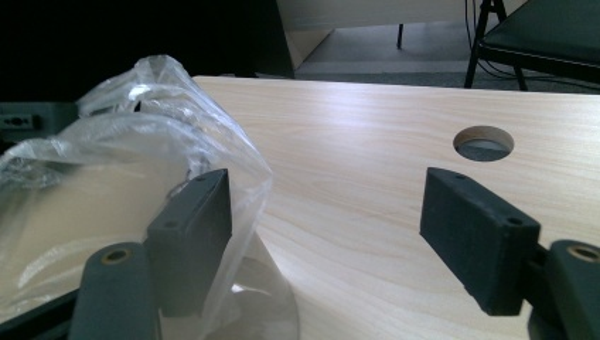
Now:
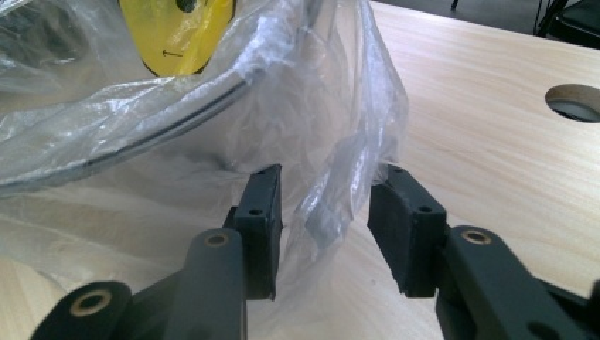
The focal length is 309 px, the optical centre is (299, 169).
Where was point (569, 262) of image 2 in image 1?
hidden
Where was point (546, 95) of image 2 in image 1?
[455, 141]
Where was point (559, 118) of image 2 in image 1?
[467, 162]
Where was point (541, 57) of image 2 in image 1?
[445, 105]
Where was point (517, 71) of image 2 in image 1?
[427, 123]
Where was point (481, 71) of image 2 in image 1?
[398, 129]
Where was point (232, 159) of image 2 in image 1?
hidden
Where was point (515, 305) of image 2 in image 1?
on the gripper
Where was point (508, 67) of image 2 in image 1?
[420, 120]
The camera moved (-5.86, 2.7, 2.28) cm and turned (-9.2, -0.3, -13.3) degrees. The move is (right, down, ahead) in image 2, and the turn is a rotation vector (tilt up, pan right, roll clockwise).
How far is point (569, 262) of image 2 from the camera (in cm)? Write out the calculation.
Same point in image 1: hidden, so can't triangulate
Estimated depth ≈ 18.5 cm
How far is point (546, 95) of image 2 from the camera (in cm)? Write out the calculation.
Same point in image 1: (455, 141)
Lens distortion: small
Without the rotation = (455, 141) rotated by (9.2, 0.3, 13.3) degrees = (468, 128)
Parallax in x = 468 − 546 = -78 px
Pixels from centre = 468 − 299 = 169 px
Depth = (focal length × move right − pixels from centre × move ahead) / parallax = (309 × (-5.86) − 169 × 2.28) / (-78) = (-1810.74 − 385.32) / (-78) = -2196.06 / (-78) = 28.2 cm
